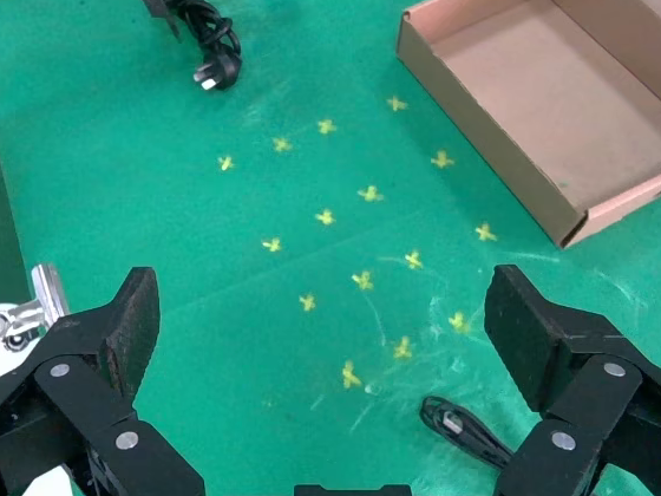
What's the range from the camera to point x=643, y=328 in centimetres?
39.2 centimetres from the camera.

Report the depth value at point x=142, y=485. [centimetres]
Its depth is about 7.0 centimetres.

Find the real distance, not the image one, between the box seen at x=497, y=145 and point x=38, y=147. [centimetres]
Best guess: 40.2 centimetres.

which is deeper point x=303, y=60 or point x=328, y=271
My answer is point x=303, y=60.

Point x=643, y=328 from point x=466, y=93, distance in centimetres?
About 22.5 centimetres, straight-line.

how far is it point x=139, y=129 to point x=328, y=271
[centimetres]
It's about 22.1 centimetres.

